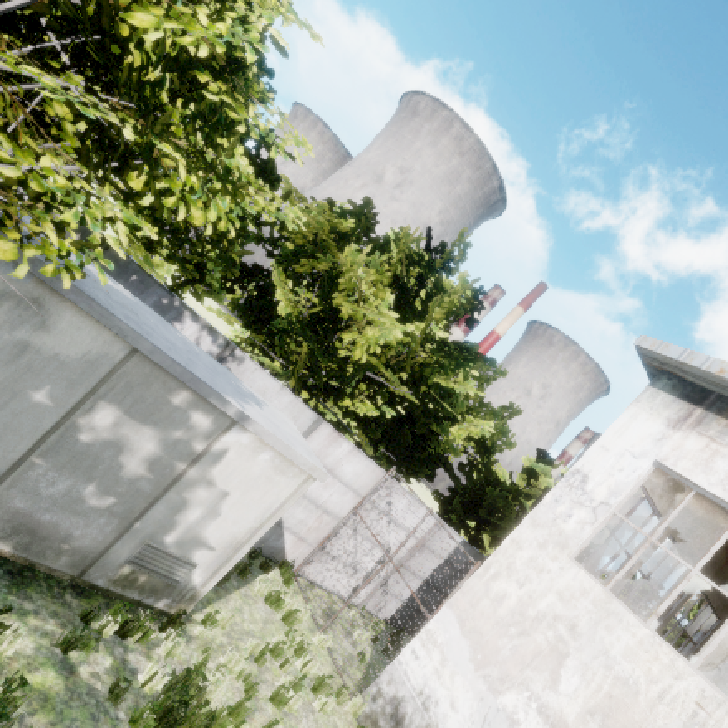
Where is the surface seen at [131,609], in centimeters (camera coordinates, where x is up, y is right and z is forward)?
(-386, -357, 856)

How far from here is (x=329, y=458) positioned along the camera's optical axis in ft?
45.3

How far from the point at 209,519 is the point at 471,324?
7.40 m

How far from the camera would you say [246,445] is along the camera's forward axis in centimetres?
846

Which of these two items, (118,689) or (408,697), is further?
(408,697)

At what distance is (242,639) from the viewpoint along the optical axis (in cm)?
1007

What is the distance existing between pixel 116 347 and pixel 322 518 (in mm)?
8628

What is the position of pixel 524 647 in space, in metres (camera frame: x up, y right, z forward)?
(-5.29, 3.00, 9.23)

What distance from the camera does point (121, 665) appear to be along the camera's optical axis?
7.41 m

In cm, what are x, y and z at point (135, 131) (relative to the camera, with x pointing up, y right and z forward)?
(173, -169, 440)

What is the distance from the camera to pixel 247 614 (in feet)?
36.0

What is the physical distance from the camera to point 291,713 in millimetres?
9148

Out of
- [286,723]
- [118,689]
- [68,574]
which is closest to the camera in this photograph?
[118,689]

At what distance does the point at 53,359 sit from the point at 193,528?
3.25m

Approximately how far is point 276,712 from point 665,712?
20.8ft

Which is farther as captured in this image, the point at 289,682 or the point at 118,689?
the point at 289,682

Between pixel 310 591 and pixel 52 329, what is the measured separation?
10.3m

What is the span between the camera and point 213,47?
17.7ft

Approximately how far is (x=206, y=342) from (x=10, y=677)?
22.6ft

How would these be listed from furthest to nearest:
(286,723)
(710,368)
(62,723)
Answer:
(710,368) → (286,723) → (62,723)

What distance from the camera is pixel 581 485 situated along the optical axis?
34.7 feet

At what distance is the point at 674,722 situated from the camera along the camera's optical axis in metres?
7.15

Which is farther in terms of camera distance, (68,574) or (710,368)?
(710,368)
